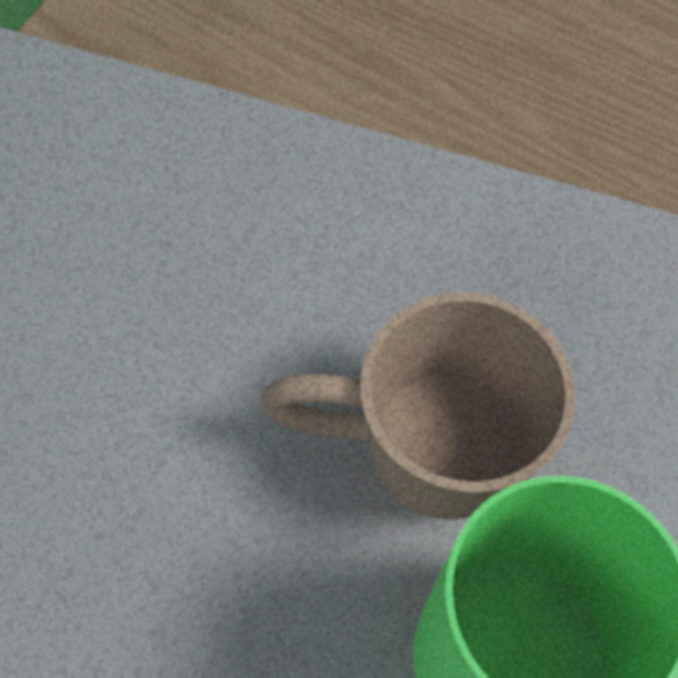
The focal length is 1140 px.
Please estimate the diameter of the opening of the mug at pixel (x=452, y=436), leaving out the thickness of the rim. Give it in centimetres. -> Approximately 6.7 centimetres
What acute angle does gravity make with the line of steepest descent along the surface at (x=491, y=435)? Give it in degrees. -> Approximately 90 degrees
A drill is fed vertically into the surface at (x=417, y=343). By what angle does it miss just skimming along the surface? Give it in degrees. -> Approximately 7 degrees
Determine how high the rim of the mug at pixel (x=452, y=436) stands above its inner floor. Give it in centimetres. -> Approximately 5.2 centimetres
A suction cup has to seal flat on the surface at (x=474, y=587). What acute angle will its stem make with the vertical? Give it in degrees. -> Approximately 0 degrees
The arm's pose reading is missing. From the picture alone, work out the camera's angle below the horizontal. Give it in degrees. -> Approximately 65 degrees
